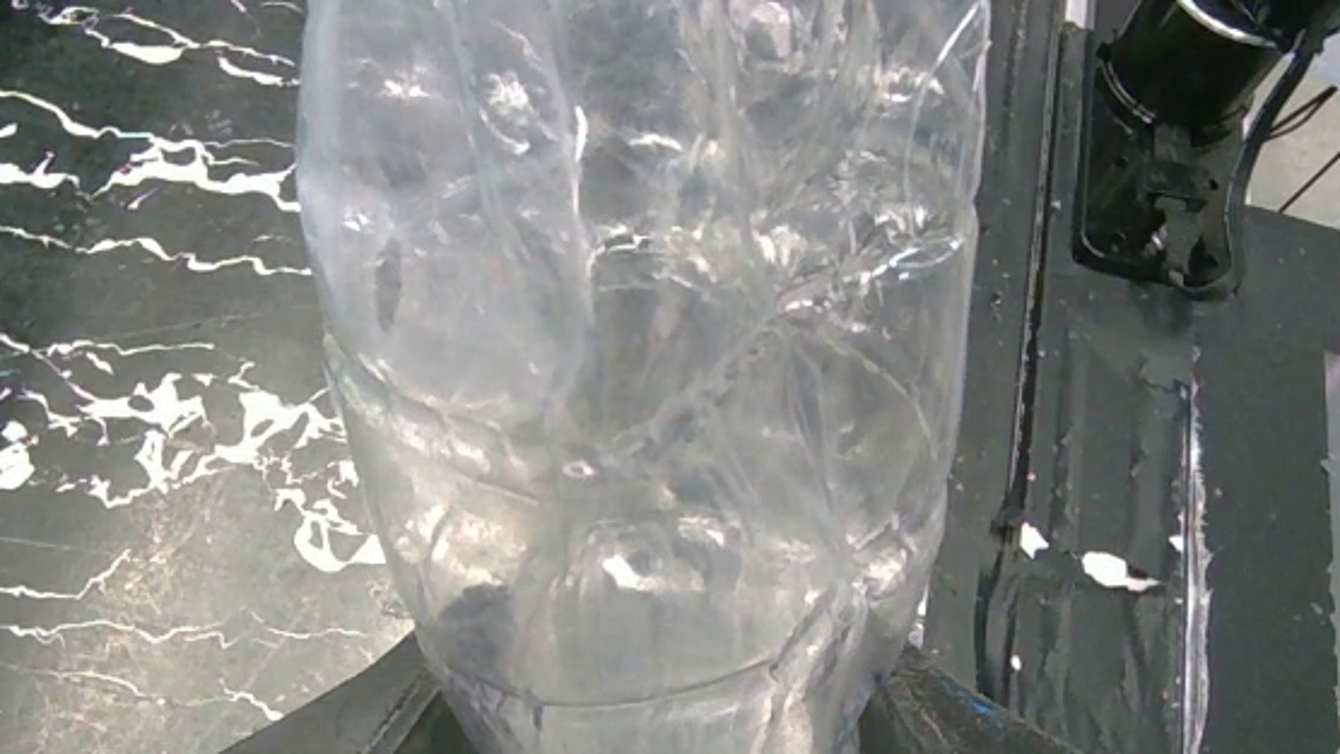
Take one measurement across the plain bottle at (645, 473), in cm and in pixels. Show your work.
Real span ≈ 5.1 cm
Edge pixels: (357, 460), (945, 487)
Span in pixels = √((945 - 357)² + (487 - 460)²) = 589 px
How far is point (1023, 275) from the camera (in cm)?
42.3
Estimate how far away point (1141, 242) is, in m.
0.425
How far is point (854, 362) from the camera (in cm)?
8.5
